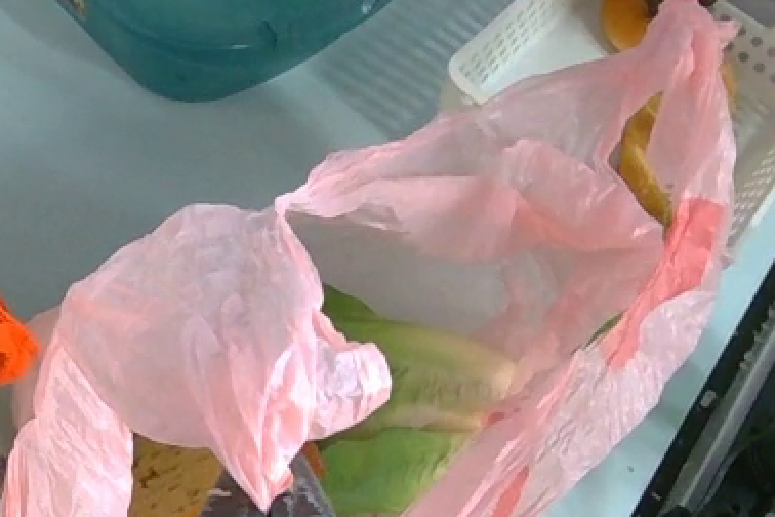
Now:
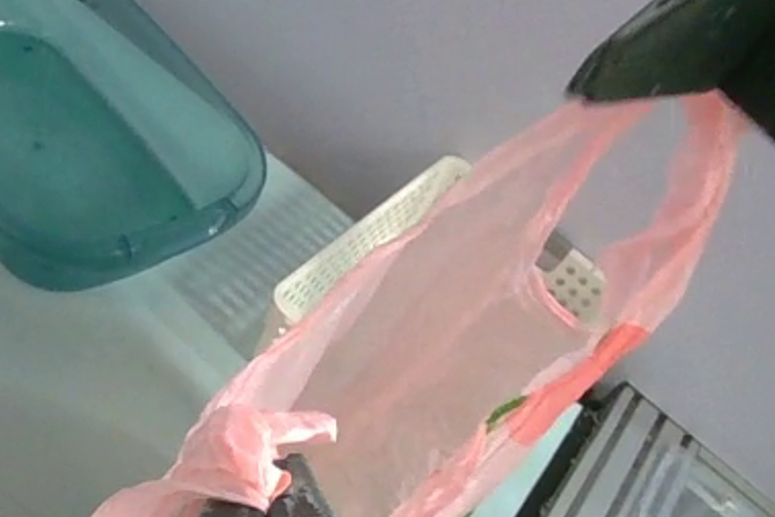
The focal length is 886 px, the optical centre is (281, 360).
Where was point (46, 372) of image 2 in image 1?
[193, 192]
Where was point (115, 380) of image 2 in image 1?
[270, 195]
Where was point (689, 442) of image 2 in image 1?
out of view
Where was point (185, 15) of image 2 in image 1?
out of view
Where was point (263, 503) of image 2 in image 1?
on the gripper
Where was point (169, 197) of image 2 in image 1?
out of view
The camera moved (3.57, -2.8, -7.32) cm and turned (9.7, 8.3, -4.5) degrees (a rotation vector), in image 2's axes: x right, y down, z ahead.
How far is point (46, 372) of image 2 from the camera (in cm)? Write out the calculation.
Same point in image 1: (193, 192)
Lens distortion: small
Without the rotation = (193, 192) rotated by (-9.7, -8.3, 4.5) degrees = (71, 330)
Disparity in y = 330 - 372 = -42 px
Pixels from centre = 330 - 360 = -30 px
Depth = (focal length · move down - pixels from centre · move ahead) / disparity = (886 · (-2.8) - (-30) · (-7.32)) / (-42) = (-2480.8 - 219.6) / (-42) = -2700.4 / (-42) = 64.3 cm
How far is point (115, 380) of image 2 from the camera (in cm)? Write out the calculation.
Same point in image 1: (270, 195)
Lens distortion: small
Without the rotation = (270, 195) rotated by (-9.7, -8.3, 4.5) degrees = (149, 341)
Disparity in y = 341 - 380 = -39 px
Pixels from centre = 341 - 360 = -19 px
Depth = (focal length · move down - pixels from centre · move ahead) / disparity = (886 · (-2.8) - (-19) · (-7.32)) / (-39) = (-2480.8 - 139.08) / (-39) = -2619.88 / (-39) = 67.2 cm
